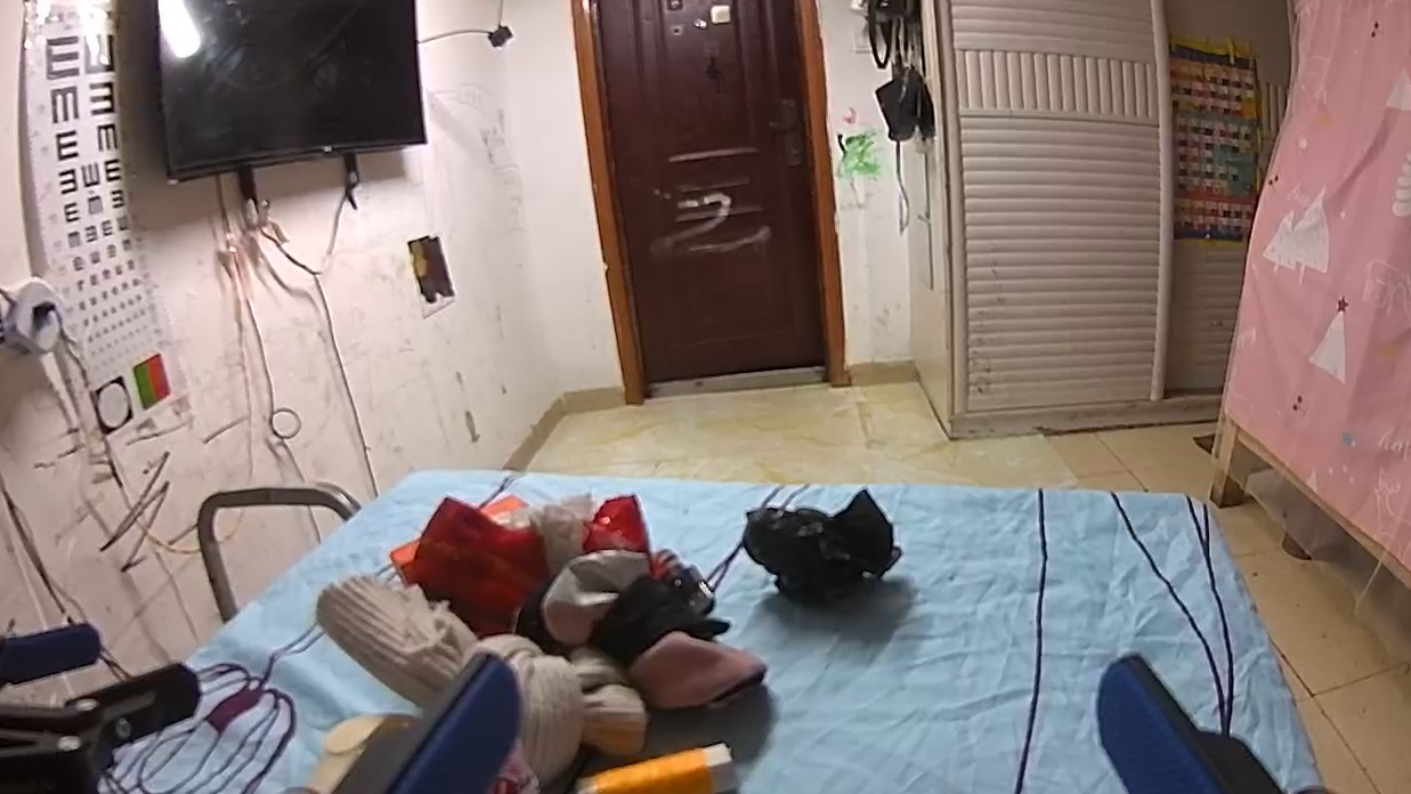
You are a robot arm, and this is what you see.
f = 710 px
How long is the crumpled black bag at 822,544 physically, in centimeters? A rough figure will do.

About 7 cm.

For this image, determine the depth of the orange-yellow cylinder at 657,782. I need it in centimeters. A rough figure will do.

About 23 cm.

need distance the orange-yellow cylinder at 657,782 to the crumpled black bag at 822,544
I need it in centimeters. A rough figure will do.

About 14 cm.

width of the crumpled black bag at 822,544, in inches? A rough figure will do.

About 2 in.

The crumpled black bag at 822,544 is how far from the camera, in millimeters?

About 324 mm.

